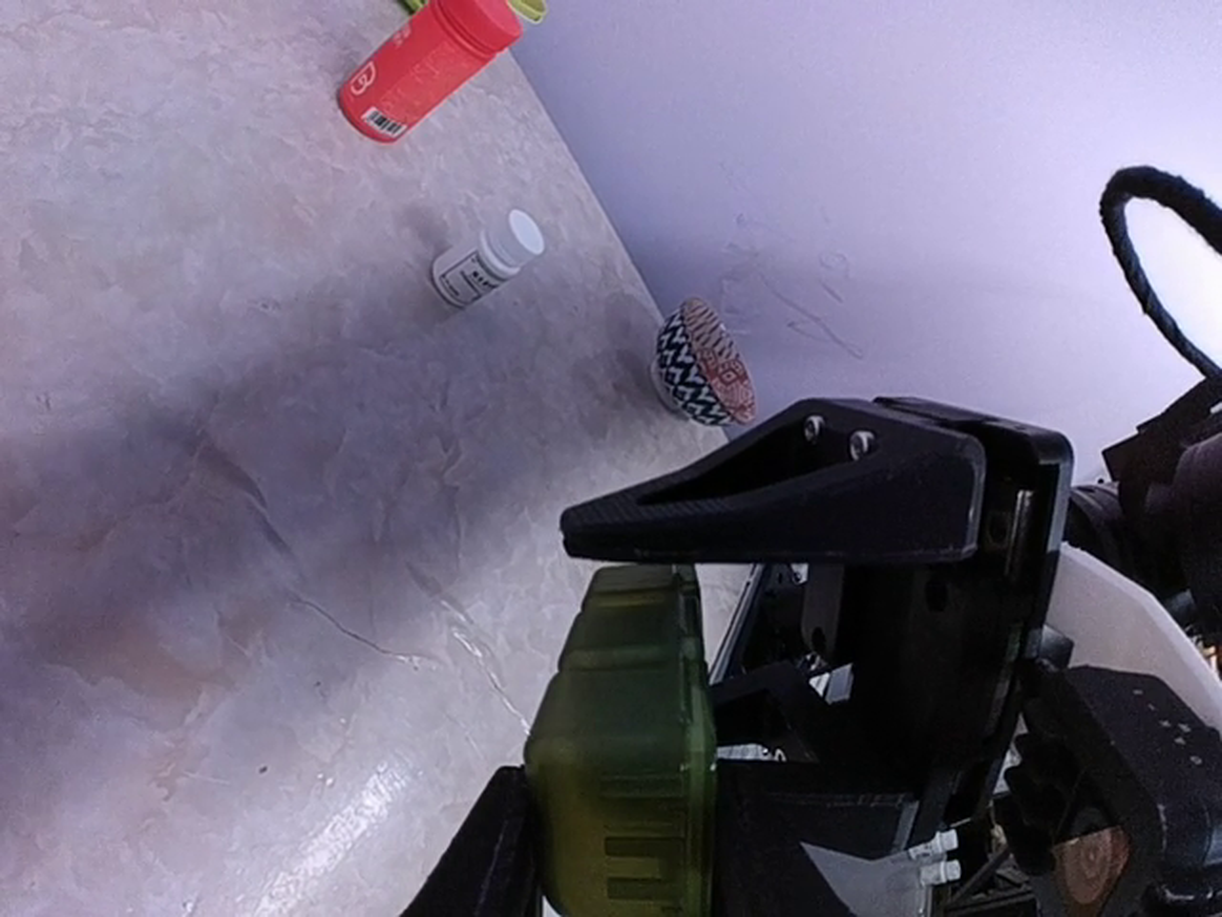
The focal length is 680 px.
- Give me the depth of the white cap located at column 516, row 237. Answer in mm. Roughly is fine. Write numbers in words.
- three hundred thirty-nine millimetres
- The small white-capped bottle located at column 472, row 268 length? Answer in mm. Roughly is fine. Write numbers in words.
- sixty-six millimetres
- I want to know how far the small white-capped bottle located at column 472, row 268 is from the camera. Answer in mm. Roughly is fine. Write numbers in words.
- three hundred fifty millimetres
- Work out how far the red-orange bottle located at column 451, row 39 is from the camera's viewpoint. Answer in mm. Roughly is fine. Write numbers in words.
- three hundred nine millimetres
